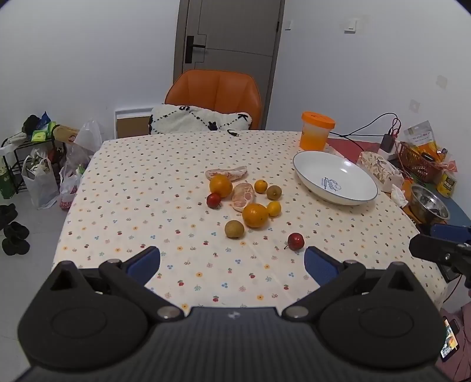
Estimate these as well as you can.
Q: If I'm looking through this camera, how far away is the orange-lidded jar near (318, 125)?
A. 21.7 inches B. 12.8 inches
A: A
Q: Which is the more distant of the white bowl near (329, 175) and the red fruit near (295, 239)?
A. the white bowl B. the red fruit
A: A
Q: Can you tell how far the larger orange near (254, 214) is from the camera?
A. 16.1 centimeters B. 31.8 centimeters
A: B
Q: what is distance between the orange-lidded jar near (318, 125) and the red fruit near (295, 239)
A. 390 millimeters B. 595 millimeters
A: A
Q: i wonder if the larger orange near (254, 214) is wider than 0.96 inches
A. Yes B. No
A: A
